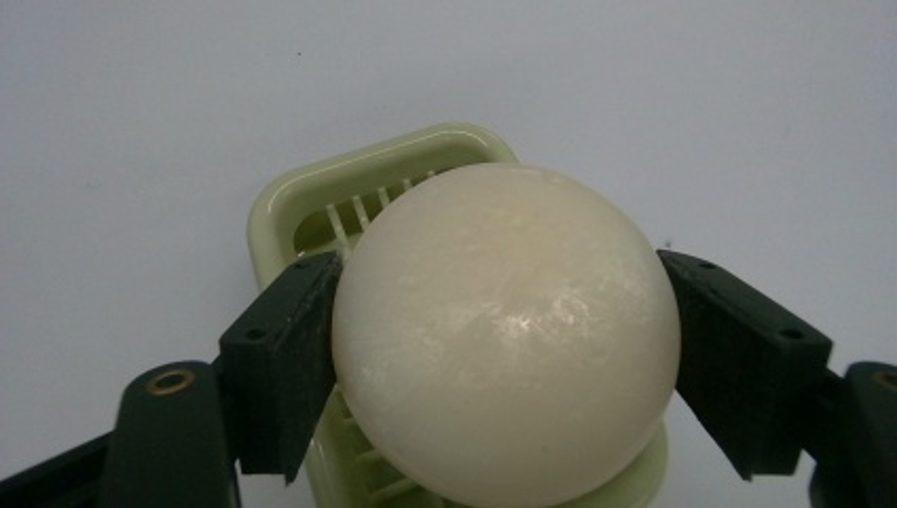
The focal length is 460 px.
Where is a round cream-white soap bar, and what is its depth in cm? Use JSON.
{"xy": [506, 316], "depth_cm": 7.2}
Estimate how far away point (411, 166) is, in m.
0.149
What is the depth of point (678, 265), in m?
0.090
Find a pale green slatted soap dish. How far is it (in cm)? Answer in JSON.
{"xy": [316, 208], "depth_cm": 14.6}
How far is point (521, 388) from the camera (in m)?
0.069
